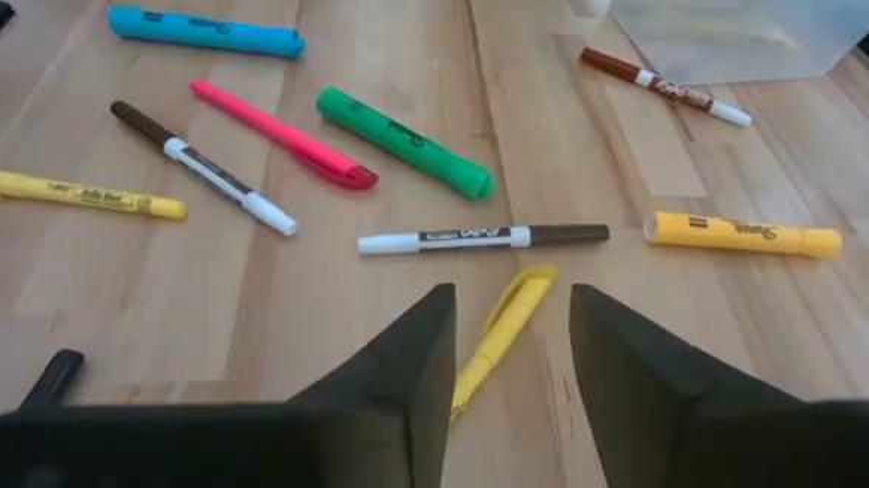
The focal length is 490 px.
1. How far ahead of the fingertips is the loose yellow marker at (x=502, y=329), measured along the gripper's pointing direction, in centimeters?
9.6
